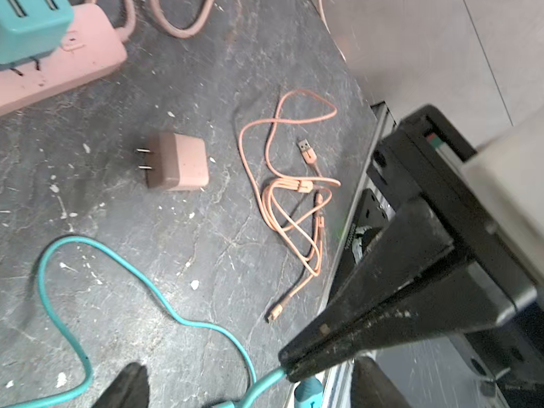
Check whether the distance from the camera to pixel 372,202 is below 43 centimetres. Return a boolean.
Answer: False
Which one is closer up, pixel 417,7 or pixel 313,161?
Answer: Pixel 313,161.
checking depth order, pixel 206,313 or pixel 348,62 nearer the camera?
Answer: Pixel 206,313.
